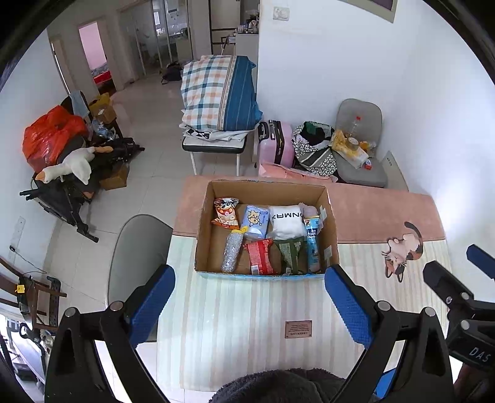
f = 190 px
Would a 20 cm slot accommodate the white pillow pack widthwise?
yep
Estimate the camera's range to the white pillow pack.
49.6 cm
Please report the distance between the lens and the cardboard box.
46.0 cm
So how far away from us is the striped mat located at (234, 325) in this picture?
41.8 cm
